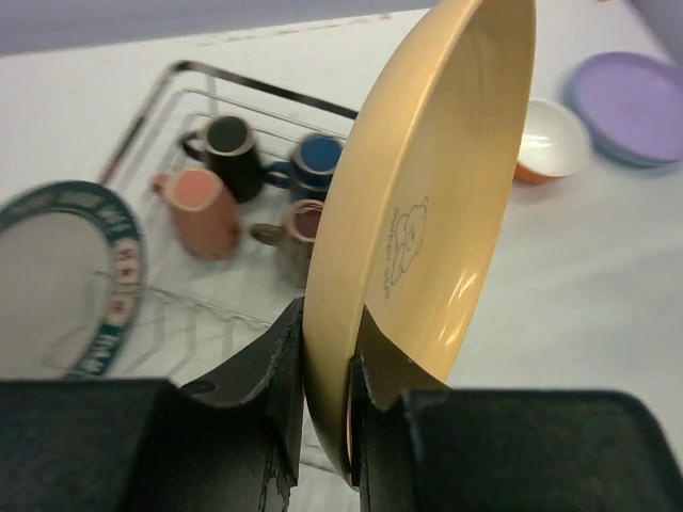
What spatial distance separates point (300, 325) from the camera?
0.11 metres

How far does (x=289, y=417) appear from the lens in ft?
0.28

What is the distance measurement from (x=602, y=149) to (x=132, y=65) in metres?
0.64

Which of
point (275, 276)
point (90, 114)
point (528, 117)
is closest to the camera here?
point (275, 276)

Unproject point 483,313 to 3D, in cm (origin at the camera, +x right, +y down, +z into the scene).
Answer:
(15.3, 6.1, 46.9)

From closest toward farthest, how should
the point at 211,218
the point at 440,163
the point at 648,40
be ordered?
the point at 440,163 → the point at 211,218 → the point at 648,40

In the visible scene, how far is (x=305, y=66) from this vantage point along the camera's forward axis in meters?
0.56

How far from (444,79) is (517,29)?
0.04m

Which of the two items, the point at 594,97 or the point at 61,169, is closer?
the point at 61,169

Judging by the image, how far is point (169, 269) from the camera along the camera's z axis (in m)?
0.44

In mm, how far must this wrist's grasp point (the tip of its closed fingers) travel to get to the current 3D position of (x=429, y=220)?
95

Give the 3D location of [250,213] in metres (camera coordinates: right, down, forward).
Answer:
(-0.111, -0.052, 0.473)

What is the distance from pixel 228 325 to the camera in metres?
0.42

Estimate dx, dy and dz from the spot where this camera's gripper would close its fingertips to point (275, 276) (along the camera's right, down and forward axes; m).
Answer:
(-0.070, -0.006, 0.302)

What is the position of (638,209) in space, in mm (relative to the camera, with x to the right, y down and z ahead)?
(389, -67, 551)

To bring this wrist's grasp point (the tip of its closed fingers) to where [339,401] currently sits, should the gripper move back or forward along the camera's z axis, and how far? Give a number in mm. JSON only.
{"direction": "back", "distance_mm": 46}

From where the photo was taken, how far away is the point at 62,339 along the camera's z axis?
0.34m

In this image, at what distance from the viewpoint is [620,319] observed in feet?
1.60

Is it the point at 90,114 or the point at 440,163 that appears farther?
the point at 90,114

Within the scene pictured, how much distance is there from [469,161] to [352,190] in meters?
0.14

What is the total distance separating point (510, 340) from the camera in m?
0.46

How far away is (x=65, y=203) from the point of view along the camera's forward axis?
29.2 cm

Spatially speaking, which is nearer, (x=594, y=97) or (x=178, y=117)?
(x=178, y=117)

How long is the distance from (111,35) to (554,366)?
0.69 metres

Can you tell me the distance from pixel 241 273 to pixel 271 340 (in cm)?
35.7

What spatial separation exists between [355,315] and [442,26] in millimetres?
75

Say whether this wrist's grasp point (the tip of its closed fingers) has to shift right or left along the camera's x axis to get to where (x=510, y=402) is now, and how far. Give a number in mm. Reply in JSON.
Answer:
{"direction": "right", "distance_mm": 21}
